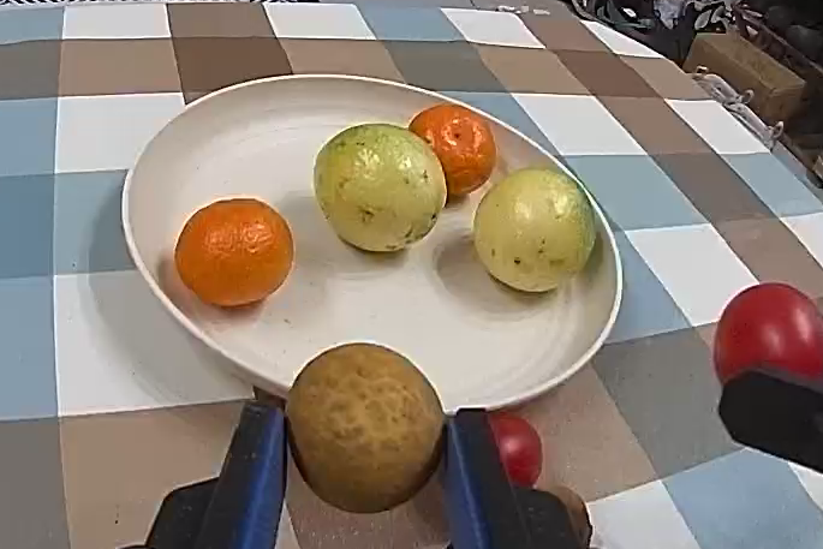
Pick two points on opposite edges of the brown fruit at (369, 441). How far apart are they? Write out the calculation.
Actual span ≈ 3.2 cm
Edges: (356, 342), (379, 511)
Span in the image = sqrt((379 - 356)^2 + (511 - 342)^2) = 171 px
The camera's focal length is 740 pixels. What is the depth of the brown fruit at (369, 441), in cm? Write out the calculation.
Distance = focal length * actual span / span in the image = 740 * 3.2 / 171 = 13.8 cm
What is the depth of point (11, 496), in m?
0.222
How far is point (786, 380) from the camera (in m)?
0.137
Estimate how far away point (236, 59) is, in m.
0.472
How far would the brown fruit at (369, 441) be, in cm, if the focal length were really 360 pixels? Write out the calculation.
Distance = focal length * actual span / span in the image = 360 * 3.2 / 171 = 6.7 cm
